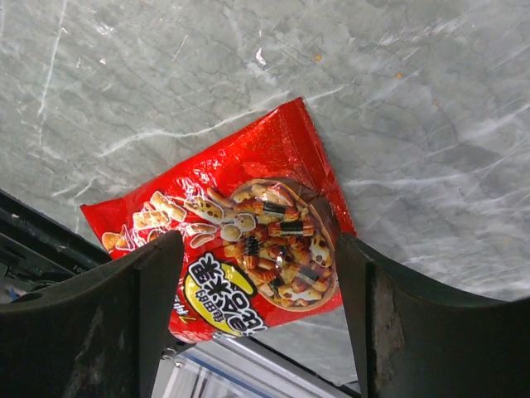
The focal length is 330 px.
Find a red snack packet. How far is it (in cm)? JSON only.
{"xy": [257, 205], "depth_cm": 15.5}
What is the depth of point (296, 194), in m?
0.152
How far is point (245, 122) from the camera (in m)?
0.149
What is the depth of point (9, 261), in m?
0.253
